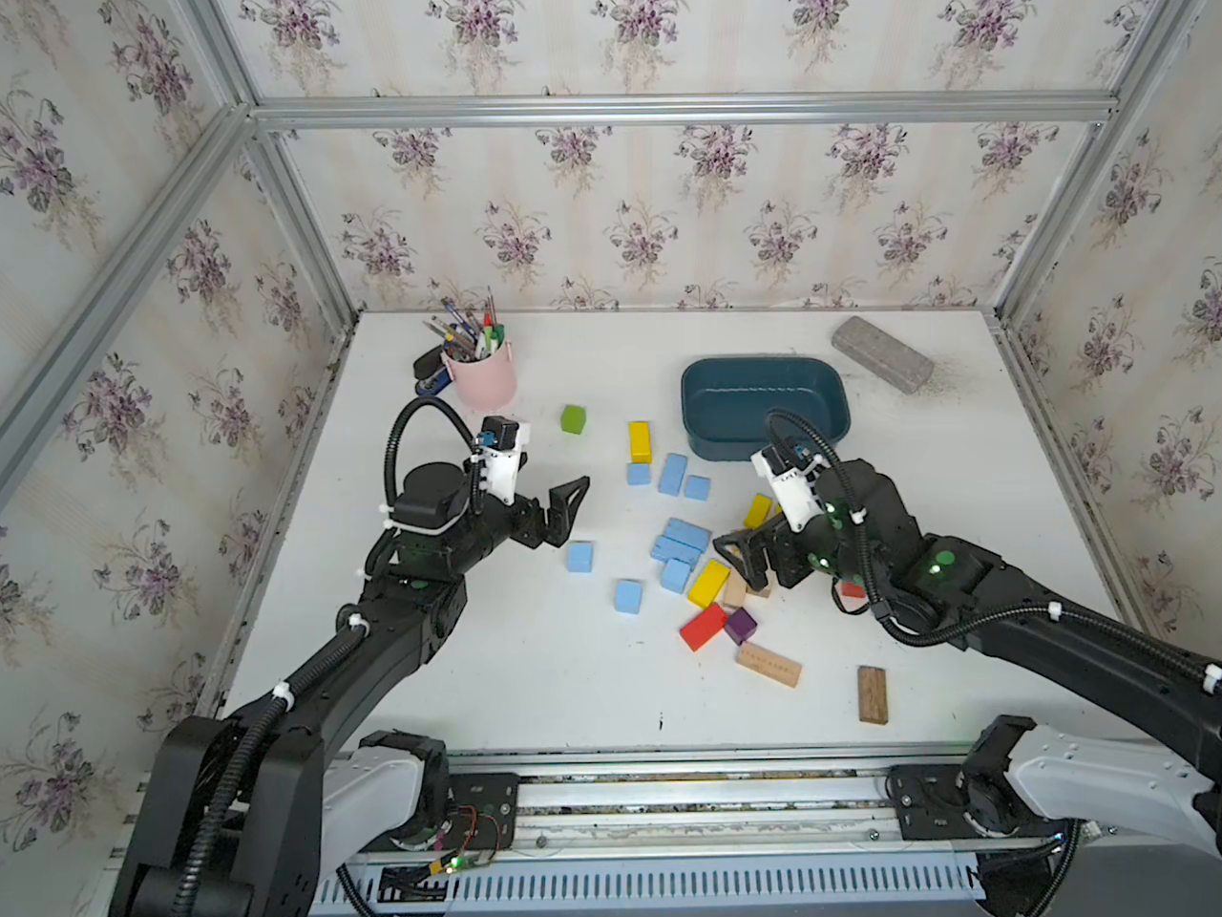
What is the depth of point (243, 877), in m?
0.40
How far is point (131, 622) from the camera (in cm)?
76.3
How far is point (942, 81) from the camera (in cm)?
97.4
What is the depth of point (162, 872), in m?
0.40
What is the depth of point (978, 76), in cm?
96.5
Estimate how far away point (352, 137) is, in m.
1.01
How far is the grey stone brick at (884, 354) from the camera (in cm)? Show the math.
Real size ~ 16.5 cm
Endpoints: (839, 328), (929, 380)
Size in pixels = sqrt((929 - 839)**2 + (380 - 328)**2) = 104 px
Focal length ~ 700 px
Distance = focal length * real size / size in pixels = 700 * 16.5 / 104 = 111.1 cm
